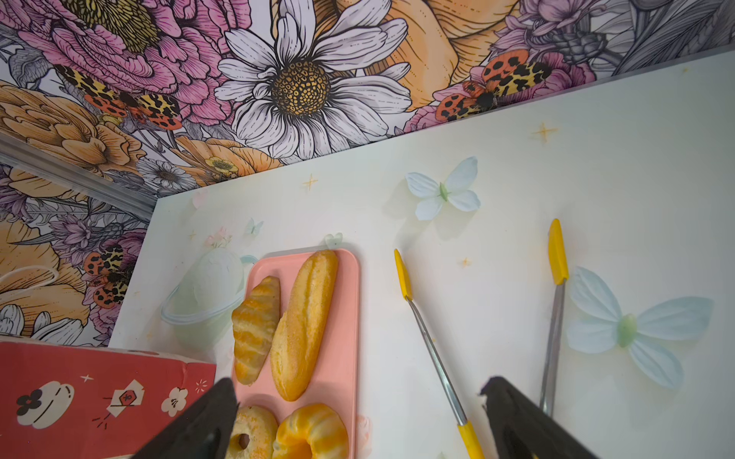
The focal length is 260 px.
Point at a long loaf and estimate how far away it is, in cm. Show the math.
Position in the image: (299, 332)
Edge pixels: (281, 318), (324, 329)
Span in pixels = √((324 − 281)² + (329 − 318)²) = 44 px
Physical span ≈ 6.4 cm
Distance = focal length × physical span / span in pixels = 260 × 6.4 / 44 = 37.8 cm
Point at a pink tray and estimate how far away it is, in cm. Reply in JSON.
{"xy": [333, 386], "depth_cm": 35.1}
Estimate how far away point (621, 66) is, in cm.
34.0
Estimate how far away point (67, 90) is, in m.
0.415
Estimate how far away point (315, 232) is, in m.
0.456
